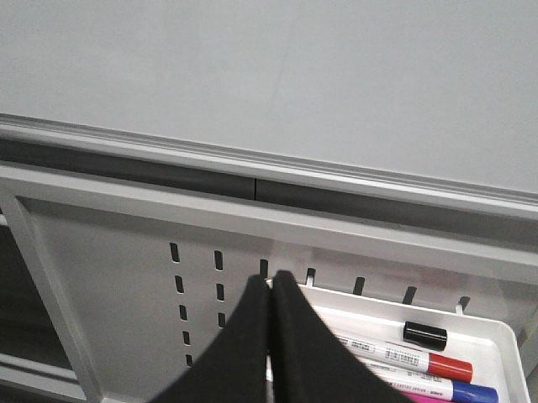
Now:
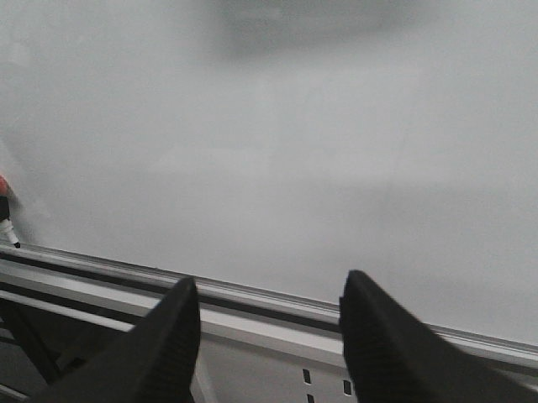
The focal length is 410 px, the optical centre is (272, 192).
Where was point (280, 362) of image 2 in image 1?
[143, 236]
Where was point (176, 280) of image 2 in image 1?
[2, 119]
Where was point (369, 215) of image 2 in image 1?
[249, 12]
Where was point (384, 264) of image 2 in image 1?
[264, 87]
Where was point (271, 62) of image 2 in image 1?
out of view
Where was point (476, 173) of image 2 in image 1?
out of view
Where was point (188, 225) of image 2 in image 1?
[17, 37]
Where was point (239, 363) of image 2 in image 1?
[96, 246]
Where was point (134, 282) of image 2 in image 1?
out of view
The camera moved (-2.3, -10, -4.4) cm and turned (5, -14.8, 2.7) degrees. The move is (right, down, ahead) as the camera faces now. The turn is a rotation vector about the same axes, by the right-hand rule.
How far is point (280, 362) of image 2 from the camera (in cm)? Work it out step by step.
Match in image 1: (143, 236)
Lens distortion: small
Without the rotation = (143, 236) rotated by (-5, 14.8, -2.7) degrees = (255, 273)
Disparity in y = 273 - 362 = -89 px
Pixels from centre = 273 - 192 = 81 px
Depth = (focal length * move down - pixels from centre * move ahead) / disparity = (410 * (-10) - 81 * (-4.4)) / (-89) = (-4100 - (-356.4)) / (-89) = -3743.6 / (-89) = 42.1 cm
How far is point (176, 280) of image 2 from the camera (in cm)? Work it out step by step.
Match in image 1: (2, 119)
Lens distortion: small
Without the rotation = (2, 119) rotated by (-5, 14.8, -2.7) degrees = (134, 171)
Disparity in y = 171 - 280 = -109 px
Pixels from centre = 171 - 192 = -21 px
Depth = (focal length * move down - pixels from centre * move ahead) / disparity = (410 * (-10) - (-21) * (-4.4)) / (-109) = (-4100 - 92.4) / (-109) = -4192.4 / (-109) = 38.5 cm
